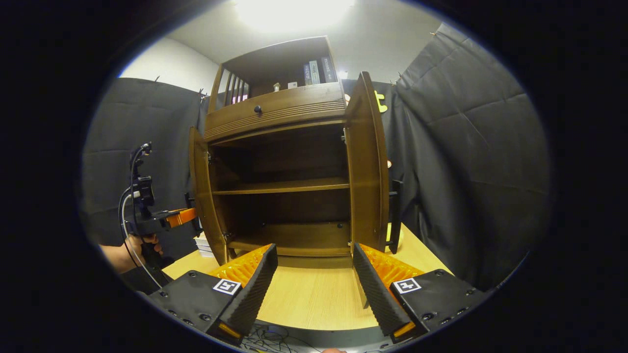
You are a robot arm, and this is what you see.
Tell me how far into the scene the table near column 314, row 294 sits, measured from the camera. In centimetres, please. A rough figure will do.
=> It's about 40 cm away.
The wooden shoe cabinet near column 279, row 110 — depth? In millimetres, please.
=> About 463 mm from the camera.
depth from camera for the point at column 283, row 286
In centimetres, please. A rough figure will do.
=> 44 cm or so.
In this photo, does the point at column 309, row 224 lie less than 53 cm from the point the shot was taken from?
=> no
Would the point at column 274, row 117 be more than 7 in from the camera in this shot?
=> yes
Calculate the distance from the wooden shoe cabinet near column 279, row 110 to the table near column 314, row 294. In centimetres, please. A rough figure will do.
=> I'd say 71 cm.
